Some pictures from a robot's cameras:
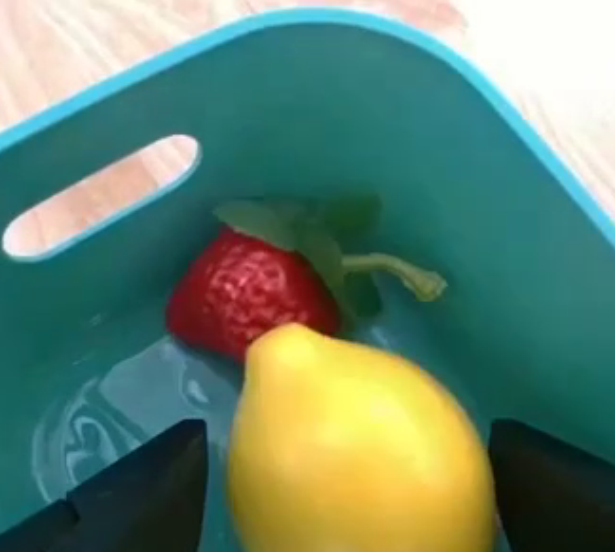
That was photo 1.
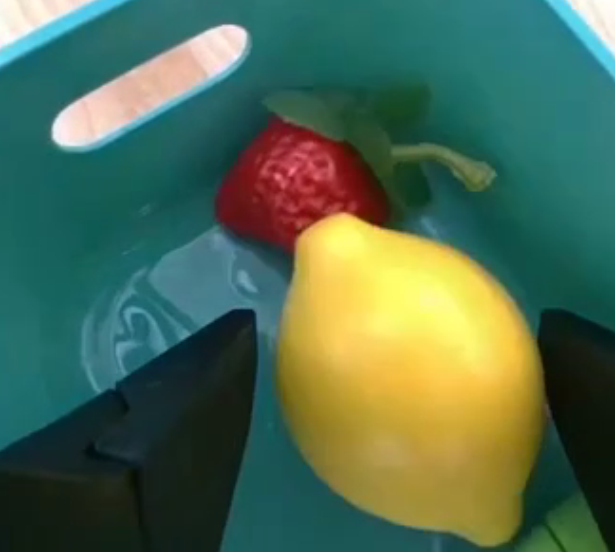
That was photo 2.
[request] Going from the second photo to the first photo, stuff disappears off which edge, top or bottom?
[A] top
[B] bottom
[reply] [B] bottom
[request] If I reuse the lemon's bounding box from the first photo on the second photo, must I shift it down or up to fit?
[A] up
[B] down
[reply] [A] up
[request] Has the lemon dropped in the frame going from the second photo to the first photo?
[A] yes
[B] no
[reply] [A] yes
